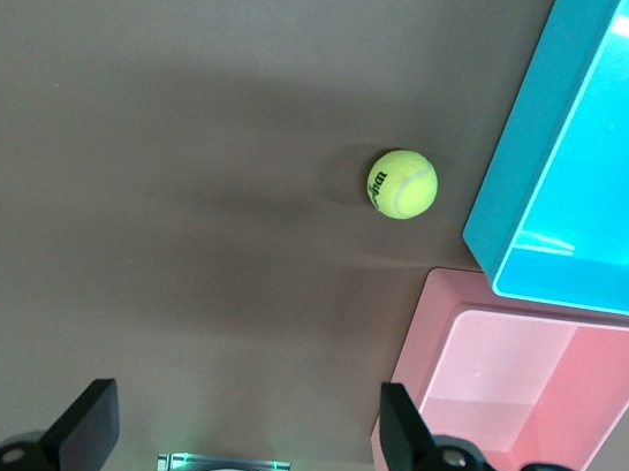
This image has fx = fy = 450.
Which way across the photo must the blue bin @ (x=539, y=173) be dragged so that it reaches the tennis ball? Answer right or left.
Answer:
Left
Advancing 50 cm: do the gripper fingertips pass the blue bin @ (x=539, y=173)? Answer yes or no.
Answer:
Yes
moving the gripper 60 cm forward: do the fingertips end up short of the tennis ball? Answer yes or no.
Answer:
No
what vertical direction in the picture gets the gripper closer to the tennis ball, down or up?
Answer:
Up
